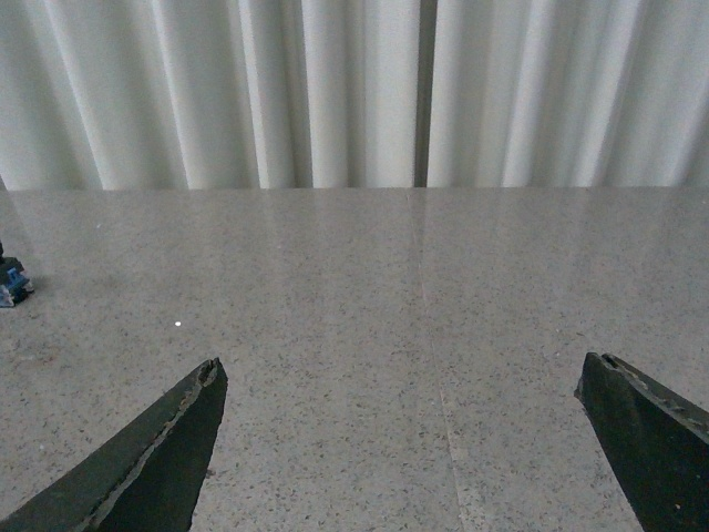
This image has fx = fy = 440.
how far away is the spot at 552,299 from the camera in this shot
Answer in cm. 40.4 cm
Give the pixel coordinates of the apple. apple not found
how far past the spot at 92,388 is the spot at 365,23, depth-wise
Answer in cm. 27.9 cm
Point to the worktop. 355,288
